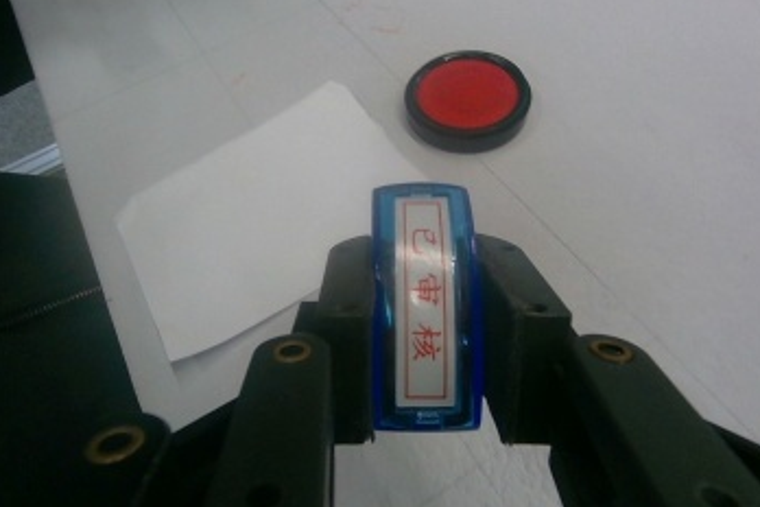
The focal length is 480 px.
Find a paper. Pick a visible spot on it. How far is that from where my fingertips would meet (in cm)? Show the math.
Where the fingertips would meet: at (416, 276), depth: about 11.2 cm
Paper: at (234, 228), depth: about 24.6 cm
Ahead = object depth - fingertip depth = 24.6 - 11.2 = 13.4 cm
Right of the fingertips: about -8.4 cm
Down from the fingertips: about -1.7 cm
Straight-line distance = sqrt(ahead^2 + right^2 + down^2) = sqrt(13.4^2 + (-8.4)^2 + (-1.7)^2) = 15.9 cm
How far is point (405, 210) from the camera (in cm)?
9.9
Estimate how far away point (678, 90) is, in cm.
26.6
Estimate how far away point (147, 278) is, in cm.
23.6
